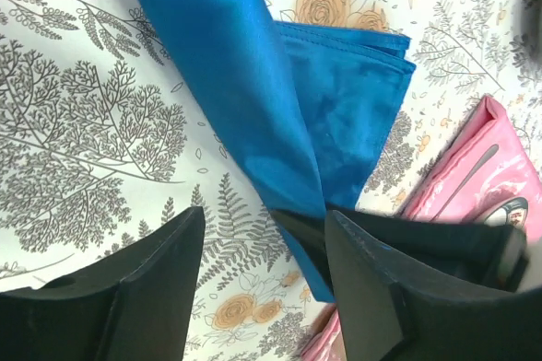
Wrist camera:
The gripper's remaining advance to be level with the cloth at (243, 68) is 5.2 cm.
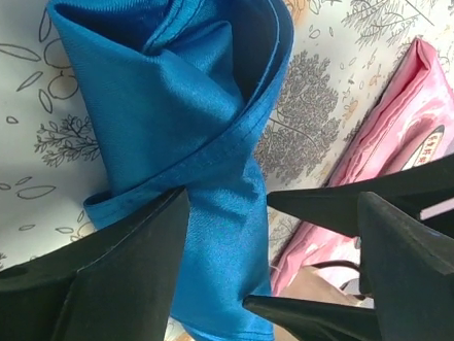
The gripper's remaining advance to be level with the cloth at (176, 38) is 2.1 cm.
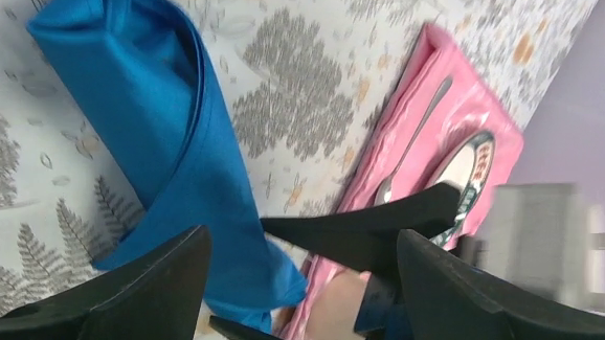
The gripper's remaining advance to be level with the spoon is 26.1 cm.
